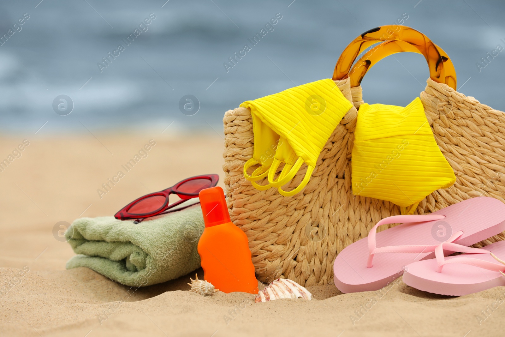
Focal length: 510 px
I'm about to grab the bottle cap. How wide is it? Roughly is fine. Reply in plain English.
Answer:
Width-wise, the bottle cap comes in at 3cm.
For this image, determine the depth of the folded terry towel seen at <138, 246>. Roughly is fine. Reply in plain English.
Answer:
From where the picture was taken, the folded terry towel seen at <138, 246> is about 74cm away.
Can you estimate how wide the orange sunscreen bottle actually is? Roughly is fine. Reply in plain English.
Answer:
The orange sunscreen bottle is roughly 6cm across.
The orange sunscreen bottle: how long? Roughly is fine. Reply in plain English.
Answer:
A ruler laid along the orange sunscreen bottle would read about 14cm.
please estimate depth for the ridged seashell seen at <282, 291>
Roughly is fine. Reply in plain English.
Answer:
The photo places the ridged seashell seen at <282, 291> at a depth of 61cm.
